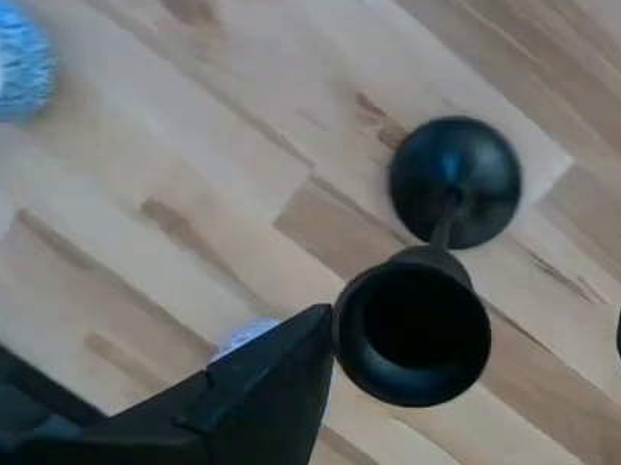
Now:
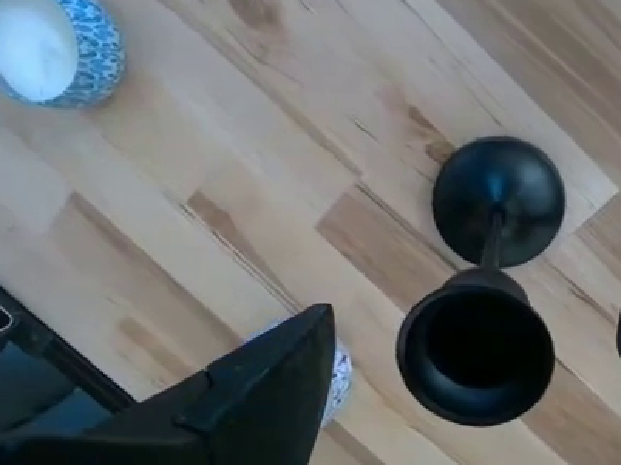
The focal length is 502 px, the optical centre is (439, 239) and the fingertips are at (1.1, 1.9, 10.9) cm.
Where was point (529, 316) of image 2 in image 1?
[461, 290]
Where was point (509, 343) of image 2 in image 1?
[446, 320]
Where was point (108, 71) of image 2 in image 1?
[39, 80]
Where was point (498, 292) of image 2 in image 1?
[429, 268]
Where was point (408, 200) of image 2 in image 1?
[365, 188]
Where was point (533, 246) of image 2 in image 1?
[493, 224]
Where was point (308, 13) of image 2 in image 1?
[243, 4]
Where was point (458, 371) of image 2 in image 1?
[397, 353]
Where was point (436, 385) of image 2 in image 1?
[375, 368]
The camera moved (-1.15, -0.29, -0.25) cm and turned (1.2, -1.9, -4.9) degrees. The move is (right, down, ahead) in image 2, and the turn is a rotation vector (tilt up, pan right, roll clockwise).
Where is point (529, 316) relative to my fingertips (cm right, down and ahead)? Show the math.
In image 1: (461, 290)
Lens distortion: small
Corrected for the turn = (461, 290) rotated by (-1.2, 1.9, 4.9) degrees = (473, 303)
Parallax in x = 473 - 529 = -56 px
Pixels from centre = 473 - 439 = 34 px
Depth = (focal length * move right - pixels from centre * move ahead) / parallax = (502 * (-1.15) - 34 * (-0.25)) / (-56) = (-577.3 - (-8.5)) / (-56) = -568.8 / (-56) = 10.2 cm
Right of the camera = (x - centre x) * depth / focal length = (529 - 439) * 10.2 / 502 = 1.8 cm
Down from the camera = (y - centre y) * depth / focal length = (316 - 239) * 10.2 / 502 = 1.6 cm
Offset = (right, down, depth) - fingertips = (1.8, 1.6, 10.2) - (1.1, 1.9, 10.9) = (0.7, -0.3, -0.7) cm
Between the fingers? yes
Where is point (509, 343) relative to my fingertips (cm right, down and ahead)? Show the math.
In image 1: (446, 320)
Lens distortion: small
Corrected for the turn = (446, 320) rotated by (-1.2, 1.9, 4.9) degrees = (455, 332)
Parallax in x = 455 - 509 = -54 px
Pixels from centre = 455 - 439 = 16 px
Depth = (focal length * move right - pixels from centre * move ahead) / parallax = (502 * (-1.15) - 16 * (-0.25)) / (-54) = (-577.3 - (-4)) / (-54) = -573.3 / (-54) = 10.6 cm
Right of the camera = (x - centre x) * depth / focal length = (509 - 439) * 10.6 / 502 = 1.5 cm
Down from the camera = (y - centre y) * depth / focal length = (343 - 239) * 10.6 / 502 = 2.2 cm
Offset = (right, down, depth) - fingertips = (1.5, 2.2, 10.6) - (1.1, 1.9, 10.9) = (0.4, 0.3, -0.3) cm
Between the fingers? yes
